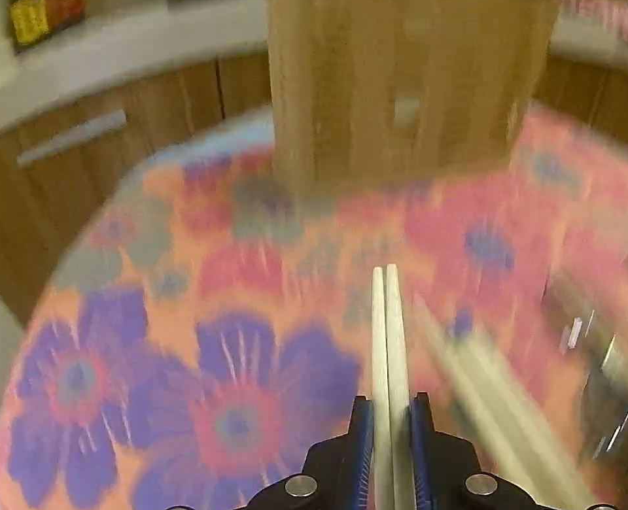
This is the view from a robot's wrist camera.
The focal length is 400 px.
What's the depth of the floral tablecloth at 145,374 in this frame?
Approx. 0.18 m.
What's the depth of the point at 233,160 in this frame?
Approx. 0.30 m.
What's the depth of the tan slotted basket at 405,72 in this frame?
Approx. 0.21 m.
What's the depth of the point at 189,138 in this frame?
Approx. 0.43 m.
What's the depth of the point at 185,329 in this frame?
Approx. 0.19 m.
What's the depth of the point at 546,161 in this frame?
Approx. 0.31 m.
